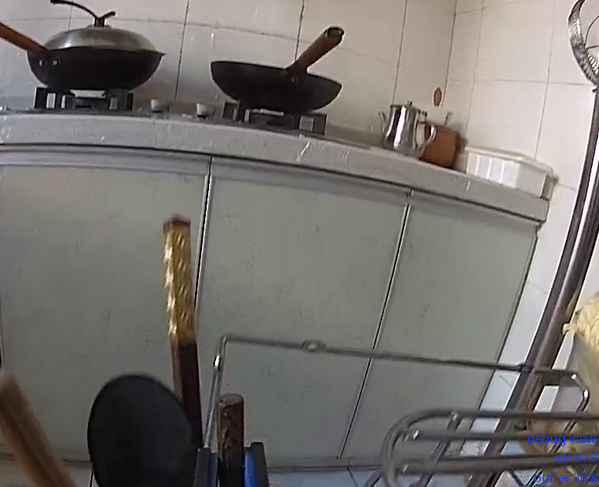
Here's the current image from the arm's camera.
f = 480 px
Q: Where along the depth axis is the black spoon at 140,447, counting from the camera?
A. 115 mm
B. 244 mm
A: A
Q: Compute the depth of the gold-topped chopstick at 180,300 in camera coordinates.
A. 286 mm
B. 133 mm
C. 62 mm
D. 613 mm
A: B
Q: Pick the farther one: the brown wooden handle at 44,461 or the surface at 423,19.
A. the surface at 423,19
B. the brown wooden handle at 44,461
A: A
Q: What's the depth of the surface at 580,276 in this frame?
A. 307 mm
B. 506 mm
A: B
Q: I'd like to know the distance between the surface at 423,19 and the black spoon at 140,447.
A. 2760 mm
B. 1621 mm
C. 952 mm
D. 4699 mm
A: B
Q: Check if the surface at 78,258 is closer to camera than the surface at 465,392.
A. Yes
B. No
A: A
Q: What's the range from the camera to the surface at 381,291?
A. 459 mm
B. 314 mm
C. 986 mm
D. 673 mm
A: C
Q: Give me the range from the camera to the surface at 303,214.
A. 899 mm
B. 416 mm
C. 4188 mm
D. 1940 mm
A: A
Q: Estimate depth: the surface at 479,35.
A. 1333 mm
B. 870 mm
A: A
